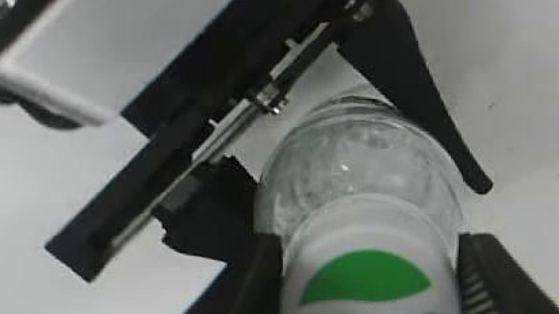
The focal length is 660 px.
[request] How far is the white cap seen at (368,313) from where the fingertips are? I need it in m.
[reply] 0.016
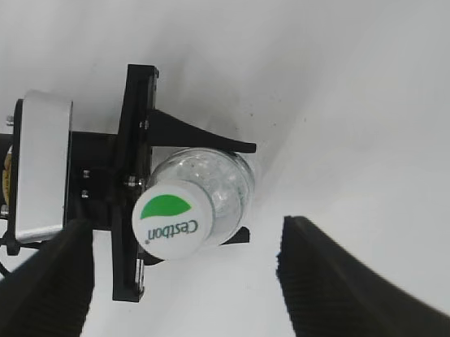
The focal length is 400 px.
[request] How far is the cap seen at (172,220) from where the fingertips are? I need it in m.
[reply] 0.033
